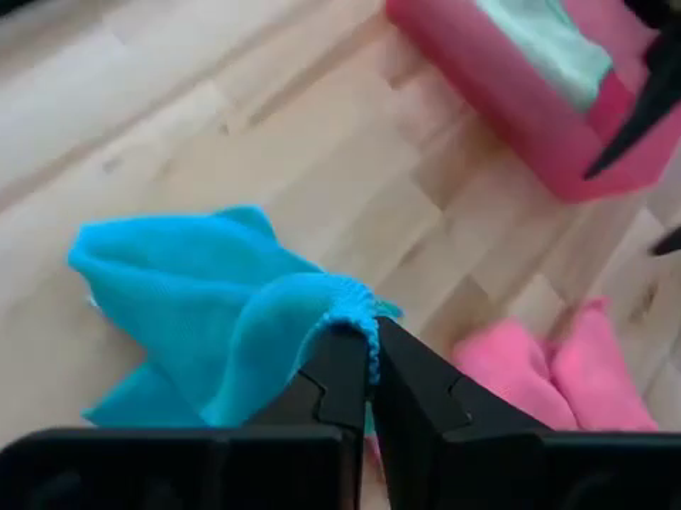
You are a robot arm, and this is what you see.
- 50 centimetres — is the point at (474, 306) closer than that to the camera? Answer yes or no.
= yes
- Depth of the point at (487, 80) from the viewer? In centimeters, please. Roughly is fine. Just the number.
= 36
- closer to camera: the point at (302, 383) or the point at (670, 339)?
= point at (302, 383)
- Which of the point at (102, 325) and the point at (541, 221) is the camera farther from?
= point at (541, 221)
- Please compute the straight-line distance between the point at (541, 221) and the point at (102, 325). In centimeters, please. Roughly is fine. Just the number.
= 33
